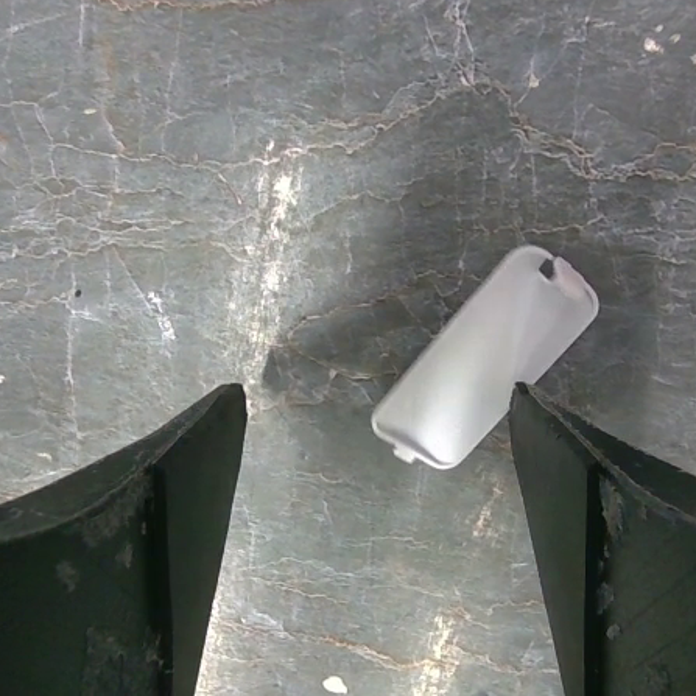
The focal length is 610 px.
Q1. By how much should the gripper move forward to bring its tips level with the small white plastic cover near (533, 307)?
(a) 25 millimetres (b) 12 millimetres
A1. (b)

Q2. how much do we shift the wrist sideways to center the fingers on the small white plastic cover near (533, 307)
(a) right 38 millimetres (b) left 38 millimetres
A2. (a)

